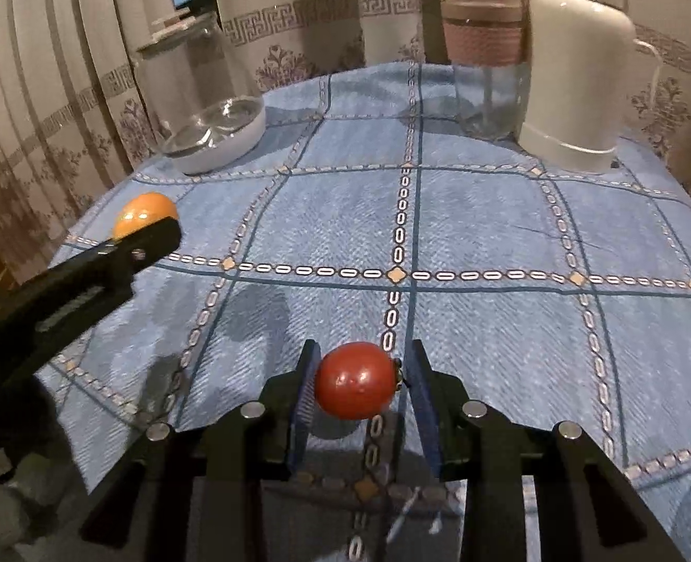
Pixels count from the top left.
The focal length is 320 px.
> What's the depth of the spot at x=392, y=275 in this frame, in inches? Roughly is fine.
8
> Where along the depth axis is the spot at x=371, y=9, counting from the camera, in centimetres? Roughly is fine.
31
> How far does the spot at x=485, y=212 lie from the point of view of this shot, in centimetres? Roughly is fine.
22
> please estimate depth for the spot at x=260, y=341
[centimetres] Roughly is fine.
19
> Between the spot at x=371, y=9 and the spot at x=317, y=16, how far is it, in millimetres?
126
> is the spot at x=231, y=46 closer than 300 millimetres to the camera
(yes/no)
No
